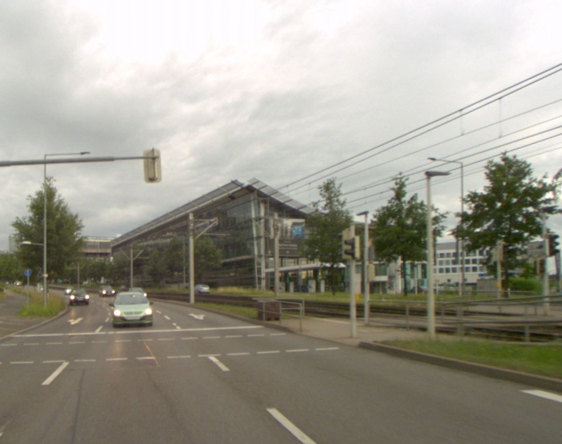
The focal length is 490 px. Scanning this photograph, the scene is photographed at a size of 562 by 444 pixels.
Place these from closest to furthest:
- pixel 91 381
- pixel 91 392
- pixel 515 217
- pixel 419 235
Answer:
pixel 91 392 → pixel 91 381 → pixel 515 217 → pixel 419 235

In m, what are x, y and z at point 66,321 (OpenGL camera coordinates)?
(-11.45, -5.21, -24.08)

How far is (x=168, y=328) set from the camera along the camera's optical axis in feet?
62.9

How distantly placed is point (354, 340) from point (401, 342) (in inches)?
44.9

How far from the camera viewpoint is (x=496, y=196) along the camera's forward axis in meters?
41.5

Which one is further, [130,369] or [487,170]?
[487,170]

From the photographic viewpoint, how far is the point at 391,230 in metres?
49.5

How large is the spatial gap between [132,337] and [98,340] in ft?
4.29

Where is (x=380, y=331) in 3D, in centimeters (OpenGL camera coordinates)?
(299, -363, -1722)

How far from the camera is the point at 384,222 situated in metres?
51.6

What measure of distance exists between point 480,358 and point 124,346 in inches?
351

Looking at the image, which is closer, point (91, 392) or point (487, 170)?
point (91, 392)

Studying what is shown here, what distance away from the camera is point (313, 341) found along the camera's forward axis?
14.4m

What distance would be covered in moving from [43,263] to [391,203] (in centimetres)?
3146

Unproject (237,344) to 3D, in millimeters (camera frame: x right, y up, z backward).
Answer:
(-1299, -3459, -13863)

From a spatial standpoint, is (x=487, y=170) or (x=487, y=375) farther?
(x=487, y=170)

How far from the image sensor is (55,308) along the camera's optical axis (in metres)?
28.9

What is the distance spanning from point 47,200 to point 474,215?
3100 centimetres

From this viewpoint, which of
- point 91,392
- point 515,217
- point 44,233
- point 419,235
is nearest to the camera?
point 91,392

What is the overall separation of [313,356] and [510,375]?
3.85 m

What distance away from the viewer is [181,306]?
3660 cm

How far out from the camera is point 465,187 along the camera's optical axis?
45778 millimetres

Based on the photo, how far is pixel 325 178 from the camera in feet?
197
